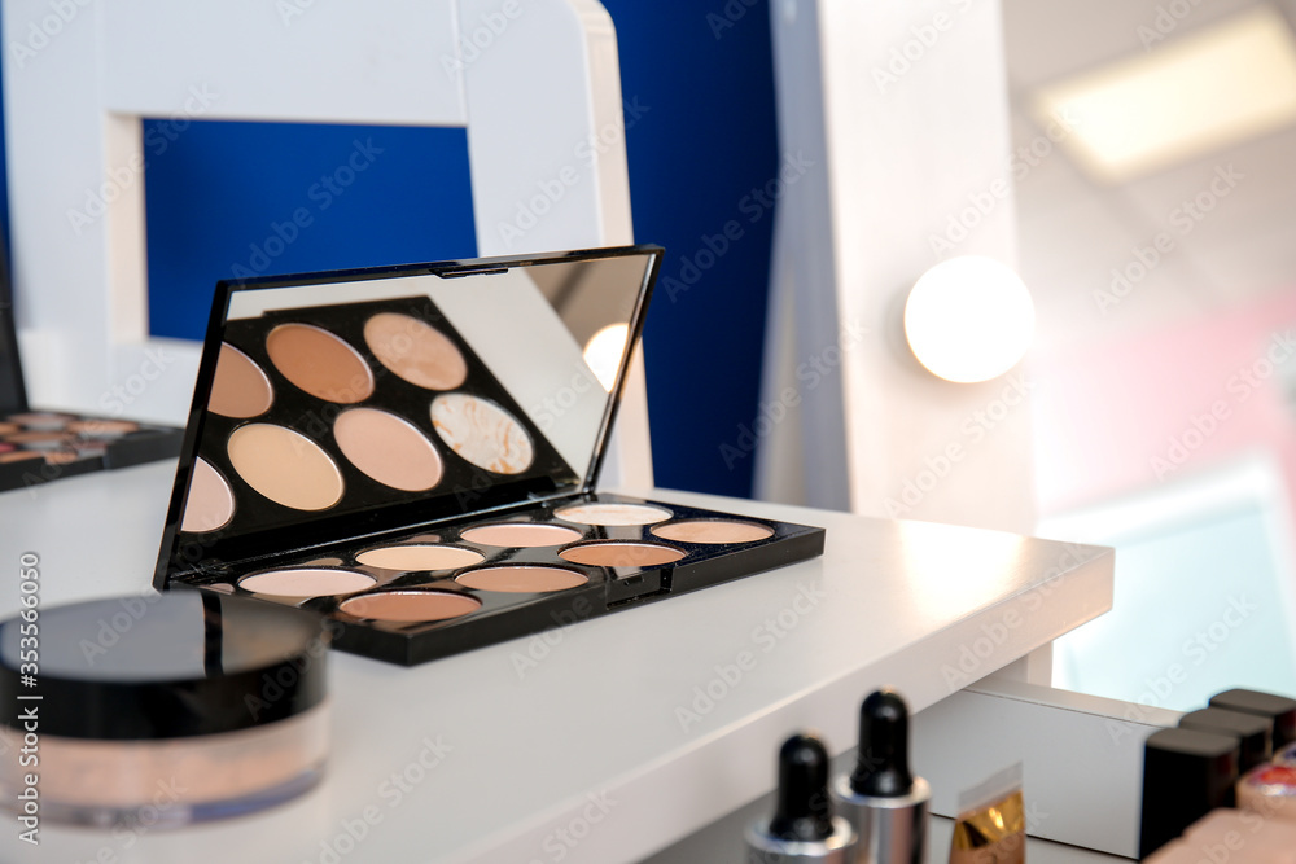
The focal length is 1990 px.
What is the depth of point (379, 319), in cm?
49.7
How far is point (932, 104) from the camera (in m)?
0.705
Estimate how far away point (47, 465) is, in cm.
60.7
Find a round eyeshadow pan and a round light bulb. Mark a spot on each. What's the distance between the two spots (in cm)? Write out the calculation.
Round eyeshadow pan: pixel (411, 606), depth: about 43.7 cm
Round light bulb: pixel (970, 319), depth: about 68.4 cm
Difference across the image: about 18.0 cm
Depth difference = 68.4 - 43.7 = 24.7 cm
Total distance = sqrt(difference across the image^2 + depth difference^2) = sqrt(18.0^2 + 24.7^2) = 30.6 cm
